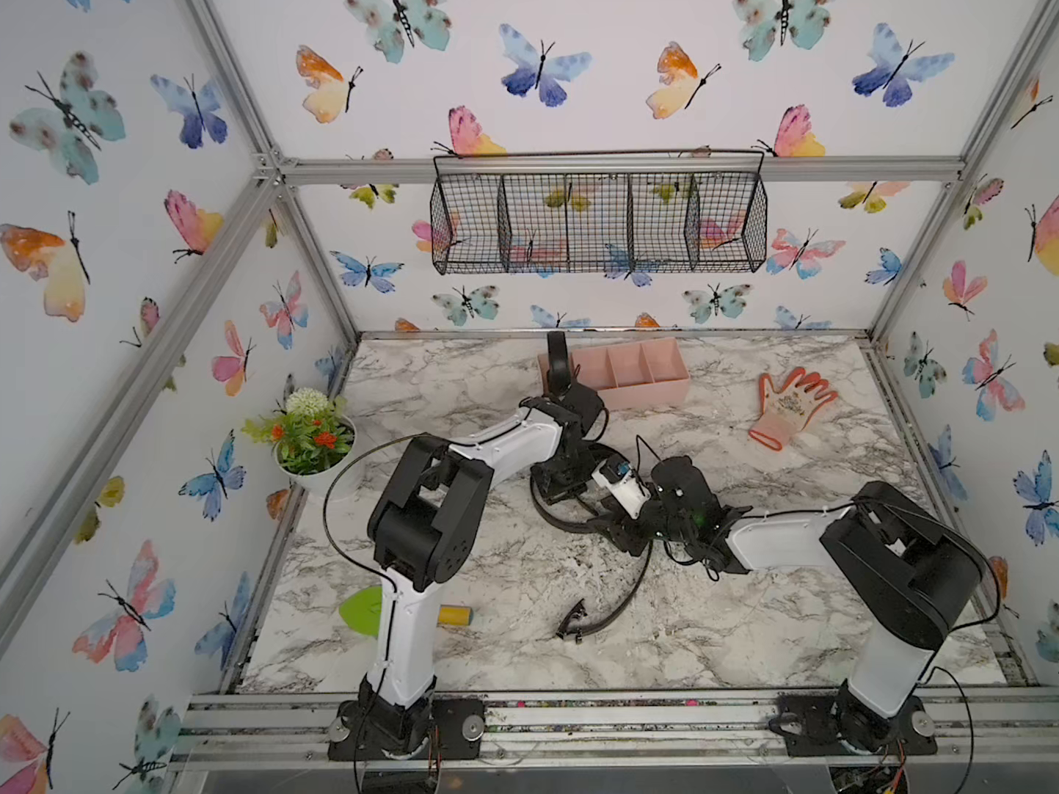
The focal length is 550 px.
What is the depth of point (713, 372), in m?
1.167
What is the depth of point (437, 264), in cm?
91.9
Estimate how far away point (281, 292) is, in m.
1.019
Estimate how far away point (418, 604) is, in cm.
56.5
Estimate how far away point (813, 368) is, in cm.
117.5
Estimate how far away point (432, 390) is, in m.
1.141
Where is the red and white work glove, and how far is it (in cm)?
(784, 410), 109.1 cm
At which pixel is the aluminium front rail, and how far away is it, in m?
(218, 730), 0.762 m
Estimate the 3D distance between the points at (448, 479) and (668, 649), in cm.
46.3
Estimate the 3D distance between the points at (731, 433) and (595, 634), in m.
0.454
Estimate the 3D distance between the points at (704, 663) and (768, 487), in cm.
32.6
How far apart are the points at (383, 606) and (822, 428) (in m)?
0.847
